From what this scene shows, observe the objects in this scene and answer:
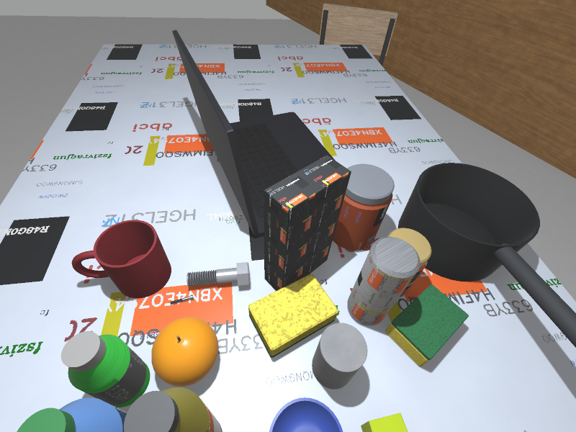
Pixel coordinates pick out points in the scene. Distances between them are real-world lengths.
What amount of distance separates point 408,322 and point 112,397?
0.337 metres

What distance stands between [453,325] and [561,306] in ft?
0.360

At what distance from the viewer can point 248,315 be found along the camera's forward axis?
408mm

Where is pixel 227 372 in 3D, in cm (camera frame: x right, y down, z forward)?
(-7.2, 18.6, 36.1)

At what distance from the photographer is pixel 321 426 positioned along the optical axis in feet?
1.069

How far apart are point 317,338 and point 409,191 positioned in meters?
0.345

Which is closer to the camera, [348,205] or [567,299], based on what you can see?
[348,205]

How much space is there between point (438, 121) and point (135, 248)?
2.747 m

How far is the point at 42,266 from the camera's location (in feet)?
1.441

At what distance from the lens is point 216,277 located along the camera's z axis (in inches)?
16.43

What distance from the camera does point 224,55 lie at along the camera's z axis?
968mm

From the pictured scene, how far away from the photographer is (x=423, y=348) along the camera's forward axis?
35.9 cm

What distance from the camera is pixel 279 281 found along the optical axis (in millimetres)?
404

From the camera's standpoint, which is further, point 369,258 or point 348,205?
point 348,205

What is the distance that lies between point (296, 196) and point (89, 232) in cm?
37.3

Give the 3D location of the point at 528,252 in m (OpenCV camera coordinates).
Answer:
(0.402, 0.061, 0.506)

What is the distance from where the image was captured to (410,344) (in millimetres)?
369

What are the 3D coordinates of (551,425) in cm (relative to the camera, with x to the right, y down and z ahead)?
(29.8, 23.8, 34.3)

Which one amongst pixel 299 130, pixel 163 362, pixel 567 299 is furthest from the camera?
pixel 299 130

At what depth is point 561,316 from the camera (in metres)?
0.314

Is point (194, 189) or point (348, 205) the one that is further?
point (194, 189)

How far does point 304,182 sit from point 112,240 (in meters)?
0.274

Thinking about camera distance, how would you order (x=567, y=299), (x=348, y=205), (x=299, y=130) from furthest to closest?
(x=299, y=130) > (x=567, y=299) > (x=348, y=205)
